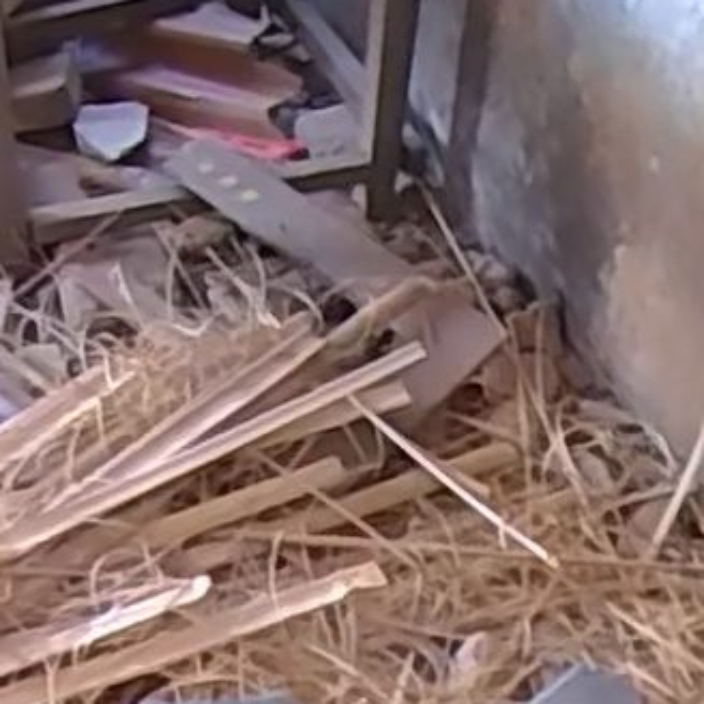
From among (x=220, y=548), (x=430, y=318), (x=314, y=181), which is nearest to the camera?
(x=220, y=548)

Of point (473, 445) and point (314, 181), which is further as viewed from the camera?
point (314, 181)

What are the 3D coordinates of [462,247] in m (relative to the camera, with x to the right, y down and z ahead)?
(0.115, -0.108, 1.457)

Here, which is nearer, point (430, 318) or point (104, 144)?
point (430, 318)

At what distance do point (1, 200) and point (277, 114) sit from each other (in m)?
0.35

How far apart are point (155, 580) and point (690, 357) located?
465 mm

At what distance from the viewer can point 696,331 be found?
1.12 m

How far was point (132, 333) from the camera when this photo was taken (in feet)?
3.93

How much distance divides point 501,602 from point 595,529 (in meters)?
0.10

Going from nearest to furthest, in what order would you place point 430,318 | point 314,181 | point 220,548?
point 220,548, point 430,318, point 314,181

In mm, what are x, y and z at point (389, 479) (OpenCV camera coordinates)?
(30, 103, 1140)

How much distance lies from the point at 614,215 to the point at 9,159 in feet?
2.18

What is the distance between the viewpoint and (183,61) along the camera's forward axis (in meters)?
1.60

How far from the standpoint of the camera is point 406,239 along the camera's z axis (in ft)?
4.64

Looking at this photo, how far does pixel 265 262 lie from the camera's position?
137.6 centimetres

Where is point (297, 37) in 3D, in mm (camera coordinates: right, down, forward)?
(-66, -379, 1679)

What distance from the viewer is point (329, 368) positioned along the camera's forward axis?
46.72 inches

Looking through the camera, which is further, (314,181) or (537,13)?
(314,181)

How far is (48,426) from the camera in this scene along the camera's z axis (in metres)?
1.13

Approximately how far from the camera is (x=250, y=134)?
1576 mm

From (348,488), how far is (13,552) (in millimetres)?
271

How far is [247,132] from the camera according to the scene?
1.58m

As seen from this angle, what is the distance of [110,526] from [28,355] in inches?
10.13
